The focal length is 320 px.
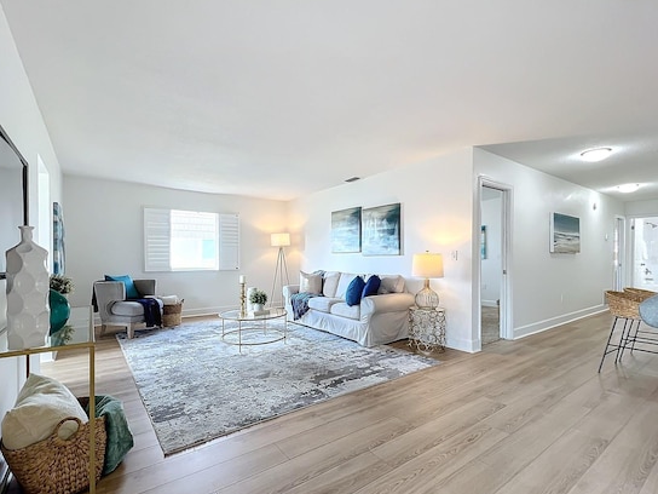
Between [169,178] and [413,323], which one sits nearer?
[413,323]

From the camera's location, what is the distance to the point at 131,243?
215 inches

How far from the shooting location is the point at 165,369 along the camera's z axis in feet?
9.97

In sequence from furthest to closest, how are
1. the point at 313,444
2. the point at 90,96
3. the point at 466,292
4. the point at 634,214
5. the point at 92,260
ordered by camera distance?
the point at 634,214
the point at 92,260
the point at 466,292
the point at 90,96
the point at 313,444

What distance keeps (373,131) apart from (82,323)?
2930 millimetres

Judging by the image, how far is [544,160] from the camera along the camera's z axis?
14.7ft

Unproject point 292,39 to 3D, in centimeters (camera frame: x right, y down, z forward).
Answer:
(-22, -121, 194)

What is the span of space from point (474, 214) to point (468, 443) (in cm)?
265

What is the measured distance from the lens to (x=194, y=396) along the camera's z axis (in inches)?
97.1

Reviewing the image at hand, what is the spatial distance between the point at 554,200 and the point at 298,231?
4.55 metres

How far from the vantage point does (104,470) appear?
5.04ft

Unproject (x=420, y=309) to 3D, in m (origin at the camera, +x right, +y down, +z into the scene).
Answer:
(1.12, 0.79, 4.09)

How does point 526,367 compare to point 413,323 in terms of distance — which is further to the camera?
point 413,323

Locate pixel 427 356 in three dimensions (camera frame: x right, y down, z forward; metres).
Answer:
(1.09, 1.23, 3.65)

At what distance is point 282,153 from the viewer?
13.2 feet

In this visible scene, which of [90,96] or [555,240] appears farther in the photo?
[555,240]

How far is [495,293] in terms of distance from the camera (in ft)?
25.1

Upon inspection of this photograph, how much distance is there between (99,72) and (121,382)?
2.49m

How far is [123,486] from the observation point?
4.86 feet

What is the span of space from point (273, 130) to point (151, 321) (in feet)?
10.7

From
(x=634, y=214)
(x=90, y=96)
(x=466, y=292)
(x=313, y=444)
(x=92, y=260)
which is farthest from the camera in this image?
(x=634, y=214)

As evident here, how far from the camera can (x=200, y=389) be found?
8.55ft

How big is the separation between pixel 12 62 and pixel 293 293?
4.27 m
